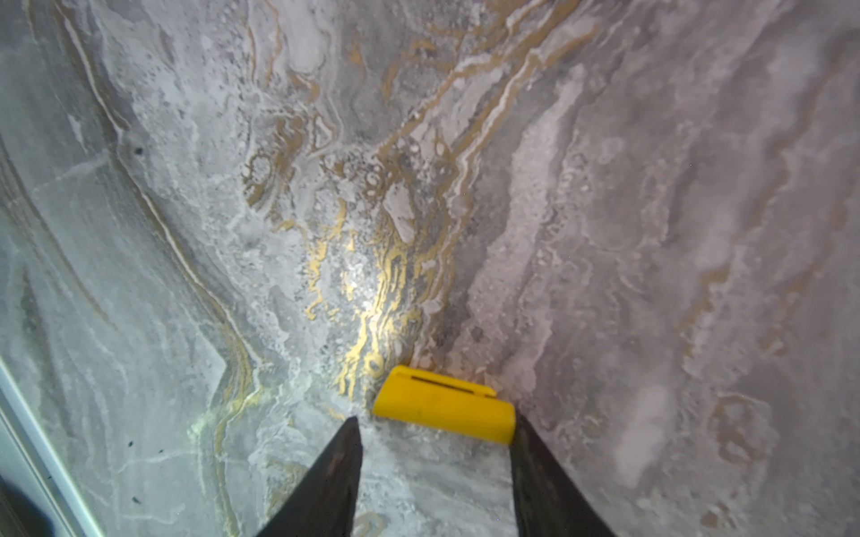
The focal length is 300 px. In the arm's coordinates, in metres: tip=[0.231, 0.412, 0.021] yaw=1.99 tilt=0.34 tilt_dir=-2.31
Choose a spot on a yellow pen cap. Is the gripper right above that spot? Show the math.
Yellow pen cap: at (442, 408)
Spot straight below the gripper: (432, 420)
Offset right in the picture: about 0.004 m
Offset up in the picture: about 0.010 m
Picture right, in the arm's axes = (cos(yaw), sin(yaw)) = (cos(1.99), sin(1.99)) = (-0.407, 0.913)
Picture up, in the arm's axes = (-sin(yaw), cos(yaw)) = (-0.913, -0.407)
Move = offset right * picture right + offset up * picture up = 0.004 * (-0.407, 0.913) + 0.010 * (-0.913, -0.407) = (-0.011, 0.000) m
Target = tip + move = (0.231, 0.412) + (-0.011, 0.000) = (0.220, 0.412) m
Length of the move = sqrt((-0.011)^2 + 0.000^2) = 0.011 m
Lined up (within 0.02 m)? 0.011 < 0.02, so yes
